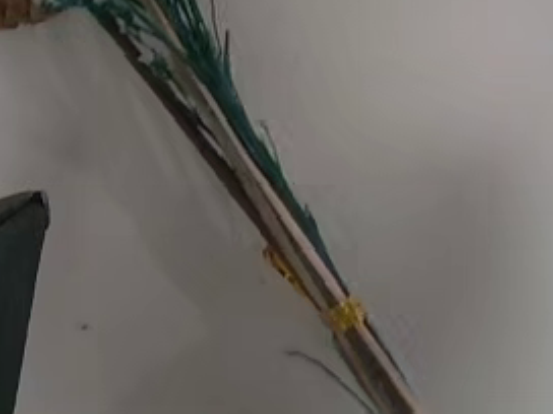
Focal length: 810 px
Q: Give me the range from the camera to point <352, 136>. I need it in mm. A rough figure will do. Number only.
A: 138
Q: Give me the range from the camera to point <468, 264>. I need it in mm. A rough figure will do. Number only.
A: 132
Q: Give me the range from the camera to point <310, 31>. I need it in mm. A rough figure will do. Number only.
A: 142
